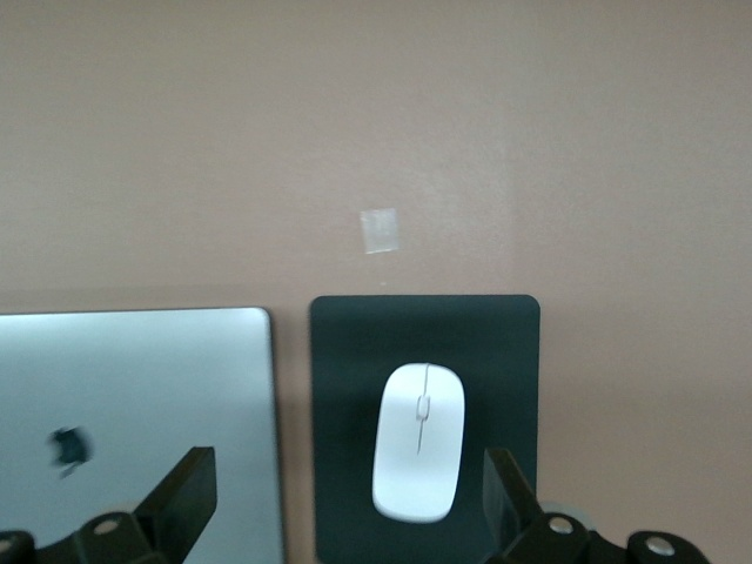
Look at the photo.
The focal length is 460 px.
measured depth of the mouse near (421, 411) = 32cm.
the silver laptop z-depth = 33cm.
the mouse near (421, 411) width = 6cm.
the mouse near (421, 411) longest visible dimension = 12cm.
